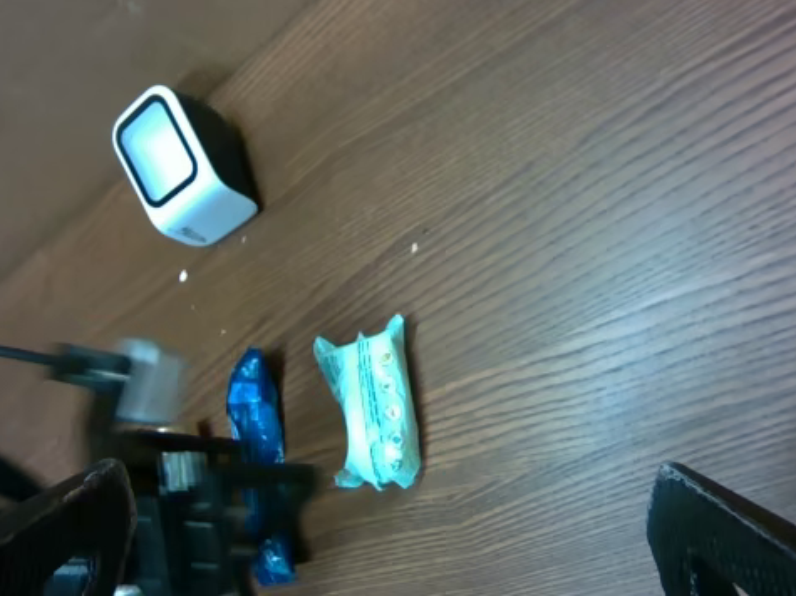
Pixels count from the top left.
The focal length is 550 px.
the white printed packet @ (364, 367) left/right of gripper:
Left.
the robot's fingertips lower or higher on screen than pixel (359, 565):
Higher.
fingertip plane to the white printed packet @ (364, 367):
25.6 cm.
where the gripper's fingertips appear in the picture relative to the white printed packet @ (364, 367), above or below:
Below.
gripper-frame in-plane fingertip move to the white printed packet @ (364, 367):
Left 1.8 cm, then down 13.7 cm.
